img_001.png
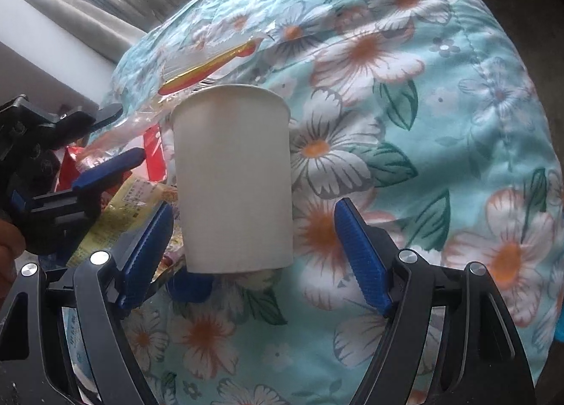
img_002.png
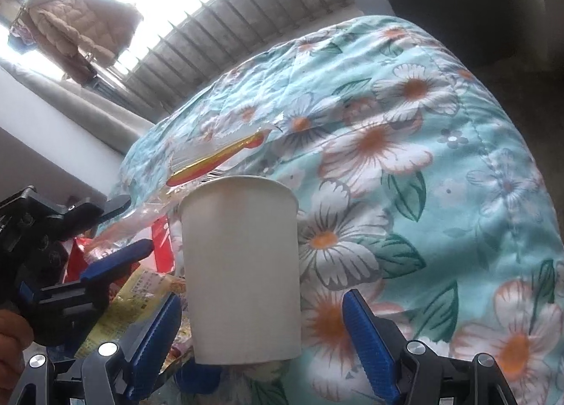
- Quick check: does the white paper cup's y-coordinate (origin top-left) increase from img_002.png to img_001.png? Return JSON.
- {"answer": "no"}
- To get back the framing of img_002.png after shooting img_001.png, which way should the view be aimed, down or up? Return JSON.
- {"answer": "up"}
